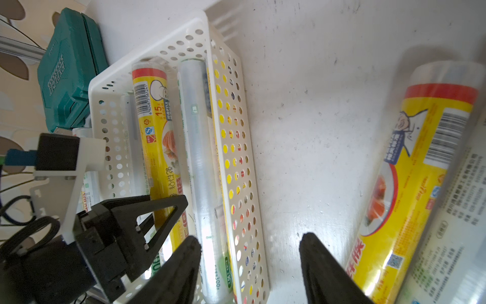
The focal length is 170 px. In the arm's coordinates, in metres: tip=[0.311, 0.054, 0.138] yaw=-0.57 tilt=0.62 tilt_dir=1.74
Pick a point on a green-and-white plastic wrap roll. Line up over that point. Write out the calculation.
Green-and-white plastic wrap roll: at (216, 277)
Going straight down, the gripper lands at: (291, 191)
Gap right in the picture ≈ -0.089 m
Gap up in the picture ≈ -0.109 m
Picture right, in the arm's axes = (cos(yaw), sin(yaw)) = (cos(-0.57), sin(-0.57)) = (0.842, -0.540)
Picture up, in the arm's axes = (-sin(yaw), cos(yaw)) = (0.540, 0.842)
Move = gap right · picture right + gap up · picture up = -0.089 · (0.842, -0.540) + (-0.109) · (0.540, 0.842) = (-0.134, -0.044) m
Target = tip + move = (0.311, 0.054) + (-0.134, -0.044) = (0.177, 0.010) m
Distance to move = √((-0.134)² + (-0.044)²) = 0.141 m
Lined up before moving (within 0.02 m)? 0.141 ≥ 0.02, so no
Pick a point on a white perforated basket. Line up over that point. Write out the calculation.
White perforated basket: at (195, 40)
Going straight down, the gripper lands at: (291, 191)
Gap right in the picture ≈ -0.100 m
Gap up in the picture ≈ 0.167 m
Picture right, in the arm's axes = (cos(yaw), sin(yaw)) = (cos(-0.57), sin(-0.57)) = (0.842, -0.540)
Picture up, in the arm's axes = (-sin(yaw), cos(yaw)) = (0.540, 0.842)
Move = gap right · picture right + gap up · picture up = -0.100 · (0.842, -0.540) + 0.167 · (0.540, 0.842) = (0.006, 0.195) m
Target = tip + move = (0.311, 0.054) + (0.006, 0.195) = (0.317, 0.249) m
Distance to move = √(0.006² + 0.195²) = 0.195 m
Lined up before moving (within 0.02 m)? 0.195 ≥ 0.02, so no
